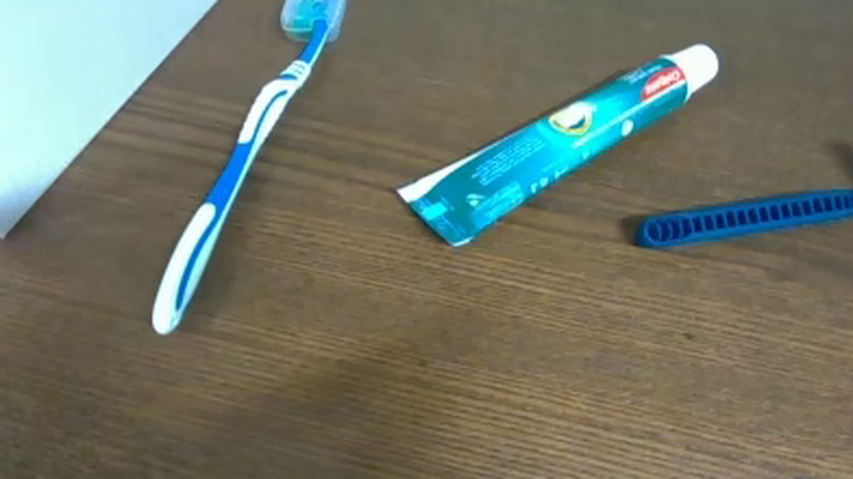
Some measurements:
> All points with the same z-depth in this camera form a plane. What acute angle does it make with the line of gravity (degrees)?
52 deg
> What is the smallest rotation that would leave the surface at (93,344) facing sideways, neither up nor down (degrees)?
90 deg
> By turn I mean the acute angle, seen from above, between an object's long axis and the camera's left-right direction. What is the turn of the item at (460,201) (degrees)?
30 deg
